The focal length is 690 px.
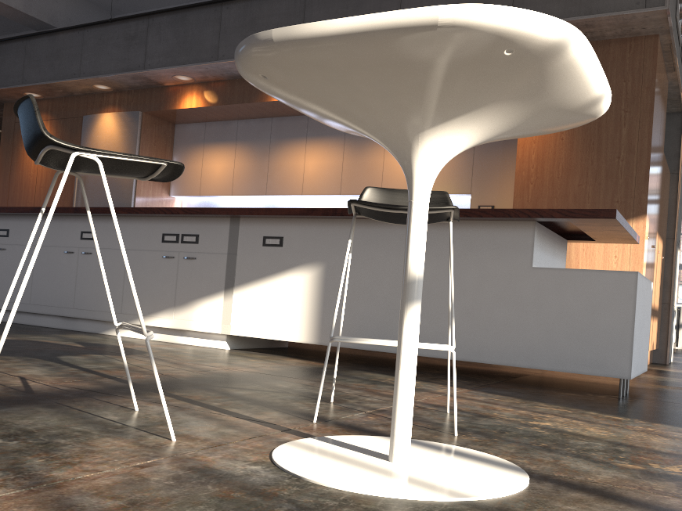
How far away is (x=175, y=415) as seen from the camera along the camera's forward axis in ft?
6.90

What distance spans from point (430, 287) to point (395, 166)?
11.0 feet

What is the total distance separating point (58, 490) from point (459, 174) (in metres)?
5.97

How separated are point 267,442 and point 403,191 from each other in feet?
3.82

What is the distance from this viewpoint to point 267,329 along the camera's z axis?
4.57 metres

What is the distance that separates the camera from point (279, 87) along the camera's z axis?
165 cm

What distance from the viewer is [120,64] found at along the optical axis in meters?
7.80

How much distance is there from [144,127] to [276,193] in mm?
1812

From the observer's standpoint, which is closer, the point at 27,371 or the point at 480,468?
the point at 480,468

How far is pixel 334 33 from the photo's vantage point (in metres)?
1.40

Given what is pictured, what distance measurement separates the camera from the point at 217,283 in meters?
4.80

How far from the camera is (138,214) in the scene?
5.11 m

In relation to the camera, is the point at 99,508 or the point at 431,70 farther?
the point at 431,70

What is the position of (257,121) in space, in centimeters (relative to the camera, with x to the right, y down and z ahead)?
(-97, -154, 811)

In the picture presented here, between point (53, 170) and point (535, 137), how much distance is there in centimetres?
608

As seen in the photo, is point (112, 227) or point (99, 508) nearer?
point (99, 508)

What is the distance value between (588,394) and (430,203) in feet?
5.56

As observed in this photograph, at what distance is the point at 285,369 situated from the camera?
372cm

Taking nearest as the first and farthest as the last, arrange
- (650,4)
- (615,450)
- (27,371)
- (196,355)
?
(615,450), (27,371), (196,355), (650,4)

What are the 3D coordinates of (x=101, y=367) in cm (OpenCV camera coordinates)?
(-111, 52, 320)

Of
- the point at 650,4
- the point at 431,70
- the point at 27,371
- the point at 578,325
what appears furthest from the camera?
the point at 650,4

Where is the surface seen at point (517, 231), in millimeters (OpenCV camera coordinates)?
(979, -133, 3830)

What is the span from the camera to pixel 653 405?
3.33 metres
